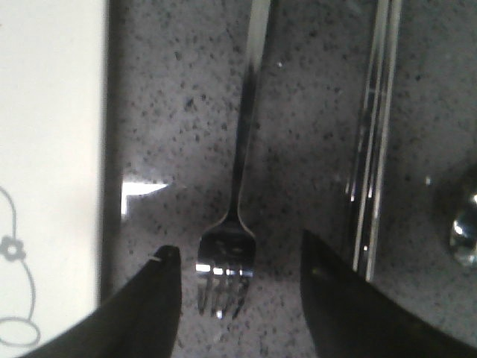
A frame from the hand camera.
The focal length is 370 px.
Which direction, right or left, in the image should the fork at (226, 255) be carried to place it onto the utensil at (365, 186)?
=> right
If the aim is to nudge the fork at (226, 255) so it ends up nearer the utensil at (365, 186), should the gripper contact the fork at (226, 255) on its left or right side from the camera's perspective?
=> left
